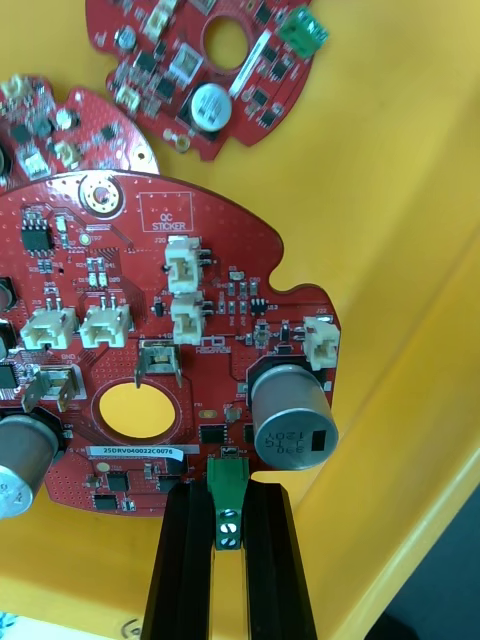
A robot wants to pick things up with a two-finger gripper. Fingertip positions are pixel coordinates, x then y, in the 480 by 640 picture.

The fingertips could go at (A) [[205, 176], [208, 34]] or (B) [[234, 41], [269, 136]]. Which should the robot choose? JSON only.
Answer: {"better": "A", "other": "misses"}

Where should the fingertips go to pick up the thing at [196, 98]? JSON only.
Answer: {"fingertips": [[186, 57], [218, 156]]}

